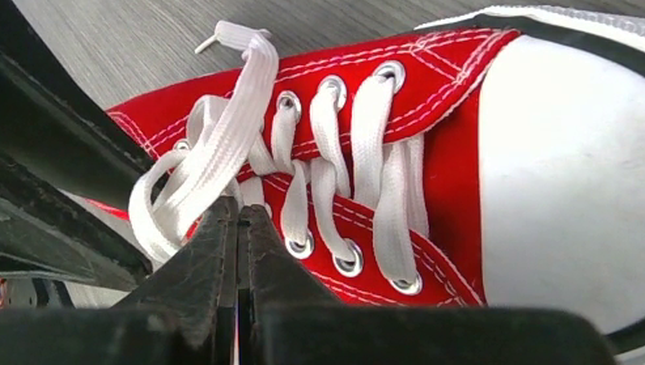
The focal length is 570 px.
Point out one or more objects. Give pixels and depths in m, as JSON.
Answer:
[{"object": "shoe", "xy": [597, 161], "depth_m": 0.103}]

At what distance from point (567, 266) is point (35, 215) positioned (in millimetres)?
109

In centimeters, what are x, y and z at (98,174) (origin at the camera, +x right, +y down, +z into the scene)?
(-5.9, -0.2, 14.4)

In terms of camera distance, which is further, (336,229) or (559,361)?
(336,229)

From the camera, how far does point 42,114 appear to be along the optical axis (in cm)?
13.2

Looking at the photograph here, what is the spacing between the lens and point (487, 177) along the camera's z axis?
11.9 centimetres

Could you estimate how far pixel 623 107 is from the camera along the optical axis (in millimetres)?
101

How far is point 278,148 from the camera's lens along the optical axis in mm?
156

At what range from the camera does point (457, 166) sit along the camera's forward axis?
12.7cm

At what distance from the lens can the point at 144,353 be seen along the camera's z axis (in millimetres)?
34

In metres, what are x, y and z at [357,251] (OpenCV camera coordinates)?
(0.008, 0.017, 0.143)

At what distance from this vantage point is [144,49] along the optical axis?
12.00 inches

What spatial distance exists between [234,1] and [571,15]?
16.3 centimetres

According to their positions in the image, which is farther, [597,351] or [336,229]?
[336,229]

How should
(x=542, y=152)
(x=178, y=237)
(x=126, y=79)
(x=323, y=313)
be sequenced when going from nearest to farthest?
(x=323, y=313), (x=542, y=152), (x=178, y=237), (x=126, y=79)

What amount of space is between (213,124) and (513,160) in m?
0.067

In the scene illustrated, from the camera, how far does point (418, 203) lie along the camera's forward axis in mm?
134

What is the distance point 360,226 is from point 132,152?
61 mm
